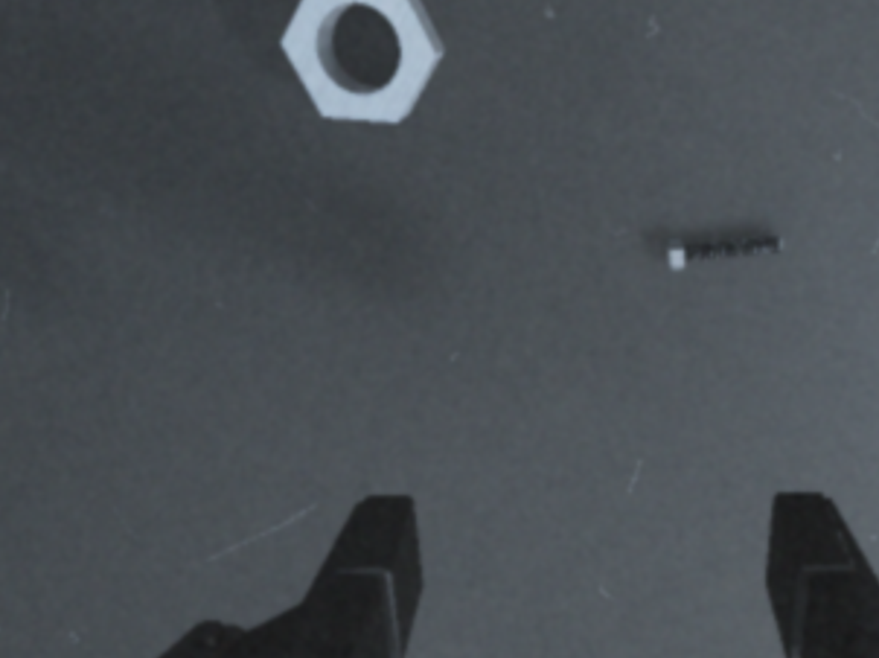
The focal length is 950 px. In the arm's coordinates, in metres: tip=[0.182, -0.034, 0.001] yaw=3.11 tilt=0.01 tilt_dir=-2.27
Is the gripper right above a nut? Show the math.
Nut: pixel (324, 62)
Where the gripper would land: (589, 392)
Offset right in the image ≈ -0.051 m
Offset up in the image ≈ 0.075 m
Image right, in the arm's axes = (cos(yaw), sin(yaw)) = (cos(3.11), sin(3.11)) = (-1.000, 0.032)
Image up, in the arm's axes = (-sin(yaw), cos(yaw)) = (-0.032, -1.000)
Move = offset right × image right + offset up × image up = -0.051 × (-1.000, 0.032) + 0.075 × (-0.032, -1.000) = (0.049, -0.077) m
Goal = tip + move = (0.182, -0.034) + (0.049, -0.077) = (0.231, -0.111) m
Distance to move = √(0.049² + (-0.077)²) = 0.091 m
Lined up (within 0.02 m)? 0.091 ≥ 0.02, so no
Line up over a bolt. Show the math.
Bolt: pixel (720, 248)
Where the gripper would land: (589, 392)
Offset right in the image ≈ 0.029 m
Offset up in the image ≈ 0.036 m
Image right, in the arm's axes = (cos(yaw), sin(yaw)) = (cos(3.11), sin(3.11)) = (-1.000, 0.032)
Image up, in the arm's axes = (-sin(yaw), cos(yaw)) = (-0.032, -1.000)
Move = offset right × image right + offset up × image up = 0.029 × (-1.000, 0.032) + 0.036 × (-0.032, -1.000) = (-0.030, -0.035) m
Goal = tip + move = (0.182, -0.034) + (-0.030, -0.035) = (0.152, -0.069) m
Distance to move = √((-0.030)² + (-0.035)²) = 0.046 m
Lined up already (within 0.02 m)? 0.046 ≥ 0.02, so no
